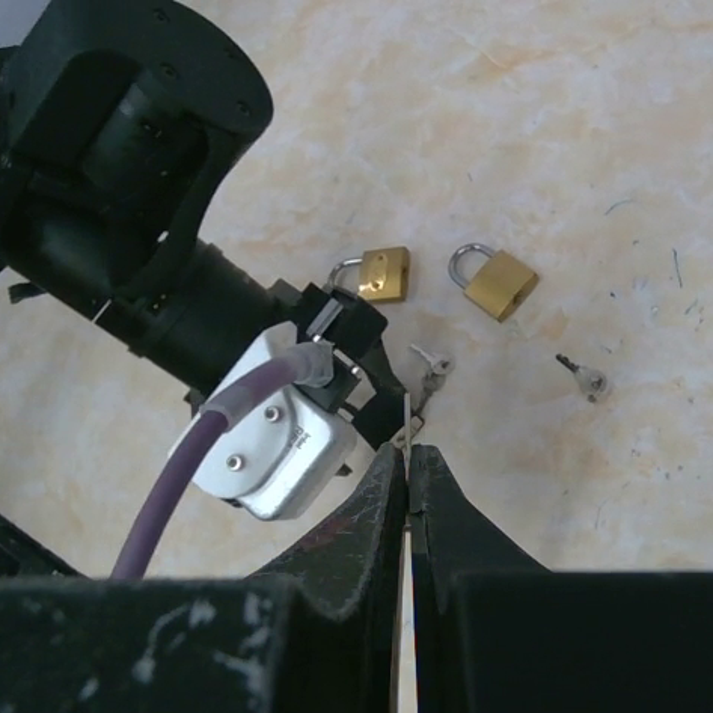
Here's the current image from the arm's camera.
The Euclidean distance from the gripper fingertips to the brass padlock at 502,282 is 26.5 centimetres.
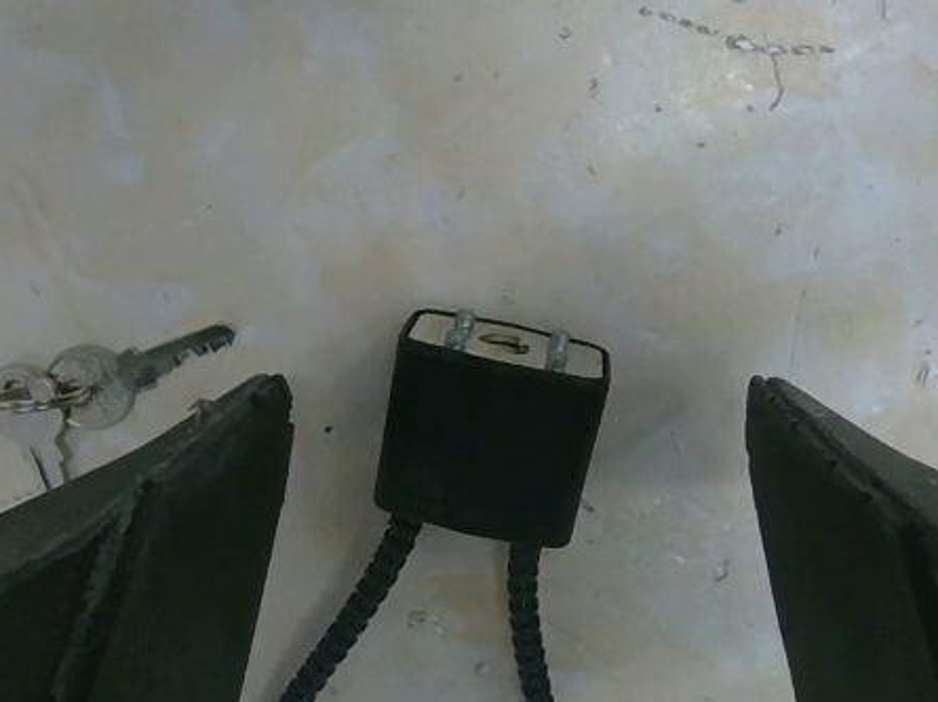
The Euclidean distance from the gripper fingertips to the silver key at 32,429 is 8.6 centimetres.
